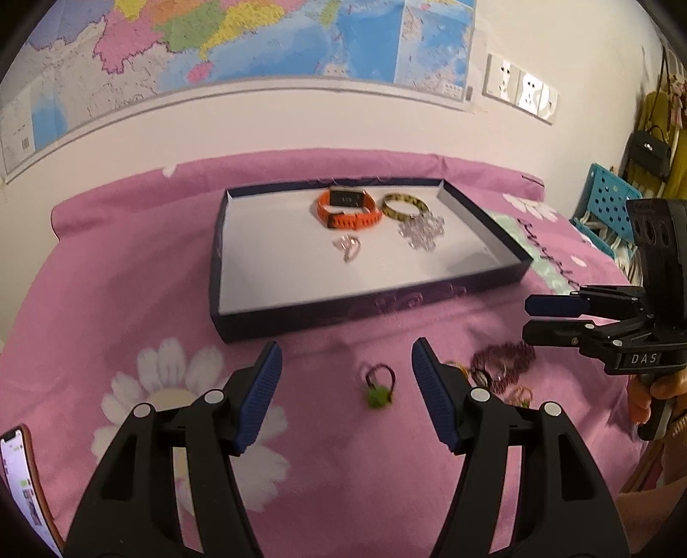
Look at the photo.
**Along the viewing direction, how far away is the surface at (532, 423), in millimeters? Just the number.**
61

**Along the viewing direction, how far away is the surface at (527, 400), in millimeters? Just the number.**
147

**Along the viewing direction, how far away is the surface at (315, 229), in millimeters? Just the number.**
267

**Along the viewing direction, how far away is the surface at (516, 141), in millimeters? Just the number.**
422

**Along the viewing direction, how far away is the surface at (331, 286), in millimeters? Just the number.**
212

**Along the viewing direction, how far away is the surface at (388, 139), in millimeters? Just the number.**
375

